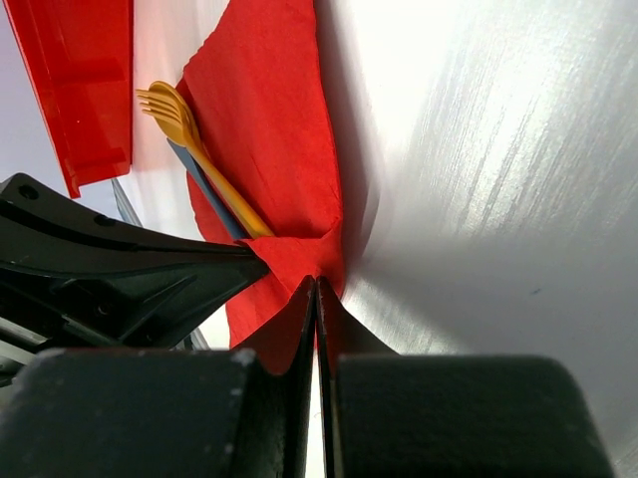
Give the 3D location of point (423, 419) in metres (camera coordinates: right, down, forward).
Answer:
(0.008, 0.014, 0.030)

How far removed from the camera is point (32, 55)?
0.28m

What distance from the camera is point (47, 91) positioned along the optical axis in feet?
1.02

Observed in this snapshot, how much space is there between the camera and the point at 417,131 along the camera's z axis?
0.345 ft

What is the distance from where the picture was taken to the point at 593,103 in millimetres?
70

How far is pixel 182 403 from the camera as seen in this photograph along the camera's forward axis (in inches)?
1.20

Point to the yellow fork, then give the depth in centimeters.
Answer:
(179, 124), 23.9 centimeters

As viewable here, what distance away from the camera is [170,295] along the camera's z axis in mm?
192

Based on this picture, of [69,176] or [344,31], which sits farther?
[69,176]

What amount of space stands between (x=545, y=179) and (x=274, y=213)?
12.3 cm

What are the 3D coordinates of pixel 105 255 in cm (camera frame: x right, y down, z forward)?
(-9.6, 0.8, 17.4)

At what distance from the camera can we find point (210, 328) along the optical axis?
1.276ft

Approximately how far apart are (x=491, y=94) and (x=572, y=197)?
0.091 feet

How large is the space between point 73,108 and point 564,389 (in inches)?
16.39

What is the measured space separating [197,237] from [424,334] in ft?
0.81

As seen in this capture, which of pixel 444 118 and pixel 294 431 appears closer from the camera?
pixel 294 431

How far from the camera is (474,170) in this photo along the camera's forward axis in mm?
94

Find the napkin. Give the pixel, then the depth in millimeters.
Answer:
(269,110), 159 millimeters

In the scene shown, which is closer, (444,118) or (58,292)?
(444,118)
